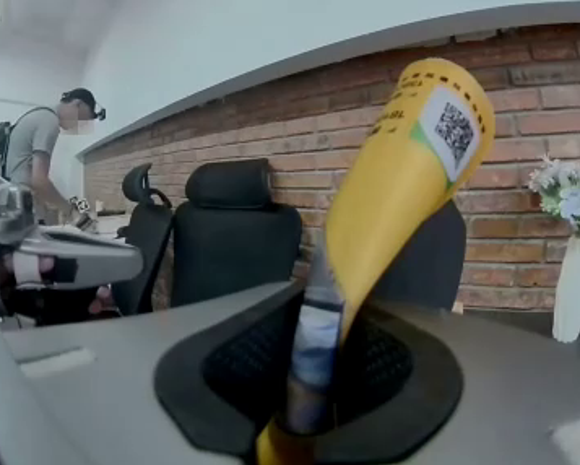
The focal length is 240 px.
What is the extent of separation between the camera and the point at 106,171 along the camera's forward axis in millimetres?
2169

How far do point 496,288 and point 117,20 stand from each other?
10.940ft

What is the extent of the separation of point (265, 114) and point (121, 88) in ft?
4.805

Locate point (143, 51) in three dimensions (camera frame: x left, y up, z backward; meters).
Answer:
(0.958, 1.044, -1.151)

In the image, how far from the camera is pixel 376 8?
376mm

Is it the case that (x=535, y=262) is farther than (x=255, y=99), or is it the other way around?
(x=255, y=99)

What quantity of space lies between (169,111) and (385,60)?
3.415 ft

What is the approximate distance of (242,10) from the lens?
24.26 inches

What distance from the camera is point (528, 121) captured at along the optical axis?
359 millimetres

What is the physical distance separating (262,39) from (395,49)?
15.80 inches

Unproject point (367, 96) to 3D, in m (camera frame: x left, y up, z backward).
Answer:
(-0.211, 0.362, -0.573)

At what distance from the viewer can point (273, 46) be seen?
0.568 metres

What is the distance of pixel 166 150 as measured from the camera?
1.288 meters

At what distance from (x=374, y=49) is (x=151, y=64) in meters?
1.260

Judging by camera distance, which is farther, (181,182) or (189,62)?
(181,182)

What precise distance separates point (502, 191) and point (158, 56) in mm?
1592

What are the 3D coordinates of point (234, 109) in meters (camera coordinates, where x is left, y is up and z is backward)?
(0.234, 0.478, -0.895)

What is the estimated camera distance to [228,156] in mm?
958

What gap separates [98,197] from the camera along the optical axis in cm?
246.0

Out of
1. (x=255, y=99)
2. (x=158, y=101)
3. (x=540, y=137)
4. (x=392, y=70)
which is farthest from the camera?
(x=158, y=101)

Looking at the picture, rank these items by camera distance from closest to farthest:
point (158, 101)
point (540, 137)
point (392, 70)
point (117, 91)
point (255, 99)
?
point (540, 137) < point (392, 70) < point (255, 99) < point (158, 101) < point (117, 91)

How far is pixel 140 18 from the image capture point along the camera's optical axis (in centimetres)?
120.2

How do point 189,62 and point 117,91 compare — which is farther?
point 117,91
